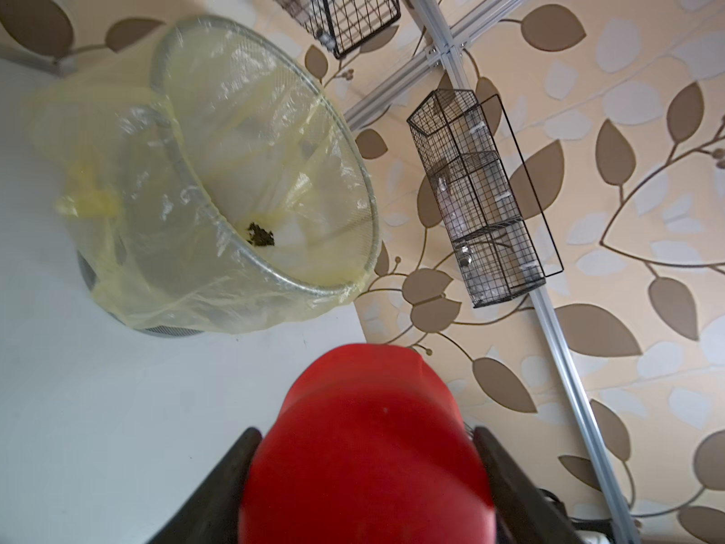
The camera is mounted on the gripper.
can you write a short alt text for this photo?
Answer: a wrist camera view of a lined mesh bin on a white surface, with a red object in front and leafy wallpaper behind.
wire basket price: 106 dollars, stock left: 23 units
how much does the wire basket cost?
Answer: 106 dollars
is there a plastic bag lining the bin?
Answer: yes, a yellowish one
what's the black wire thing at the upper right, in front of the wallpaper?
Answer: it's a black wire basket attached to a metal rail.
Is it the point at x=366, y=447 or the surface at x=102, y=420 that's farther from the camera?
Answer: surface at x=102, y=420
